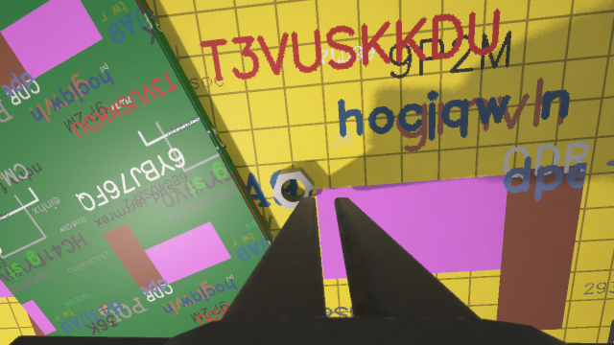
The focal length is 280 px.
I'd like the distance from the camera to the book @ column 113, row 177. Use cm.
Approximately 14.9 centimeters.
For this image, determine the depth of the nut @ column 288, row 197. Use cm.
Its depth is about 15.2 centimeters.
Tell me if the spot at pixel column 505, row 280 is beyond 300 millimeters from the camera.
nope
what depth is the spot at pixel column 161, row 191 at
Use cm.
15.0 centimeters from the camera.
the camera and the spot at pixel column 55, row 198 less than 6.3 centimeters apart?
nope
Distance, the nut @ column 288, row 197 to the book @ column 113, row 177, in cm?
Roughly 9.3 centimeters.
